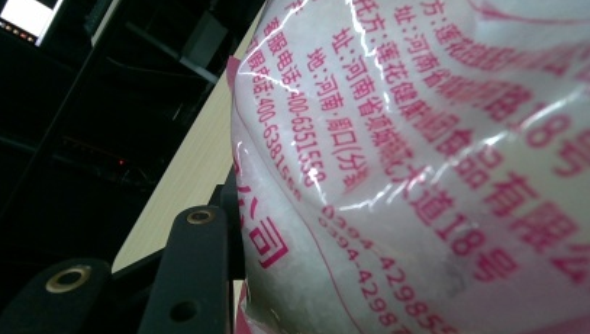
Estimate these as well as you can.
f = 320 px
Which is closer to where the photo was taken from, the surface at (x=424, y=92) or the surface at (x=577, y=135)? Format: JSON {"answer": "surface at (x=577, y=135)"}
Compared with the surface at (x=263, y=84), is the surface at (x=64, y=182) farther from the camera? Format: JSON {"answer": true}
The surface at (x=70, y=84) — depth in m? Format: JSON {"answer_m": 1.34}
